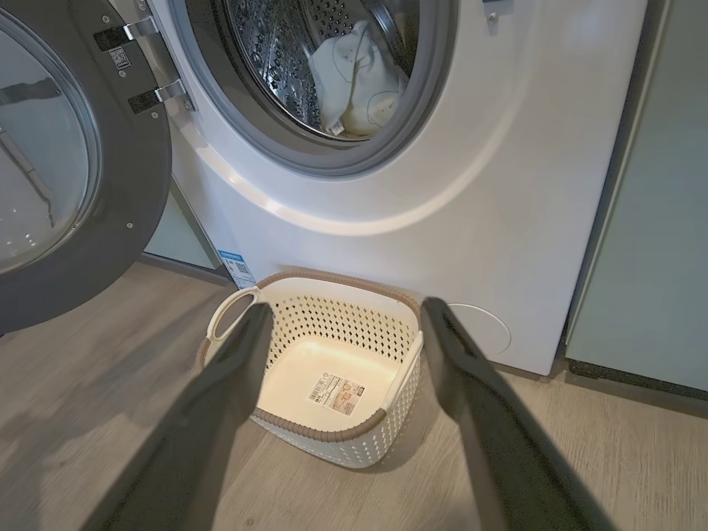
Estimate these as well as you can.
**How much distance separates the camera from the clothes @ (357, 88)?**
~49.9 cm

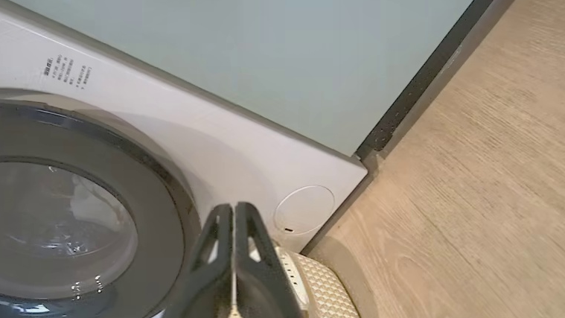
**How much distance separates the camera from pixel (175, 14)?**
~38.0 cm

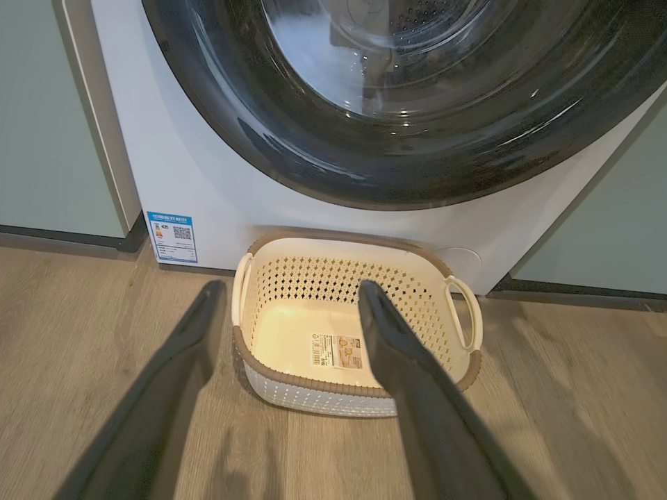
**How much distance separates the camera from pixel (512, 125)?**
~36.1 cm

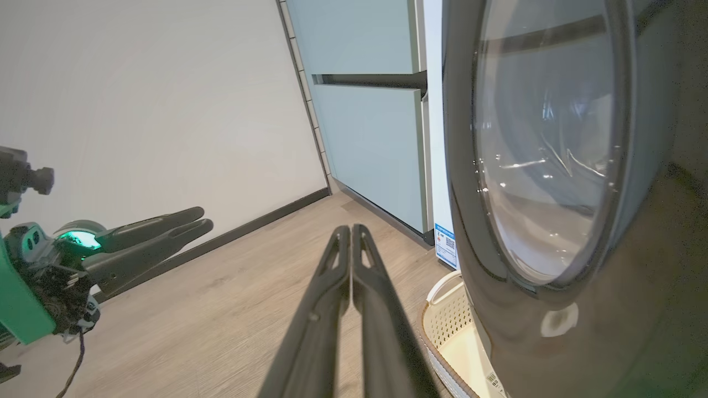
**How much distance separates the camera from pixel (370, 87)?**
~65.0 cm

